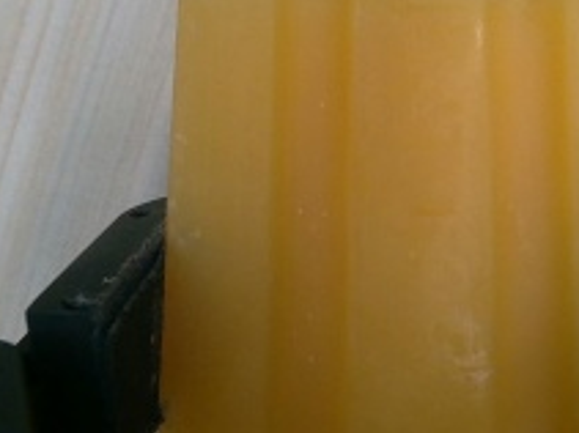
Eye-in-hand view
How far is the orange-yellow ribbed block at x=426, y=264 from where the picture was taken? about 7.3cm
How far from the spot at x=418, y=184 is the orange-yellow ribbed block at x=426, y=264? about 1.0cm
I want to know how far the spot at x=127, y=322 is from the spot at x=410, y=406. about 3.6cm
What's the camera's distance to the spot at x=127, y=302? about 7.3cm
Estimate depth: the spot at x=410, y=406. about 7.3cm
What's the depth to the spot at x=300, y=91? about 7.7cm
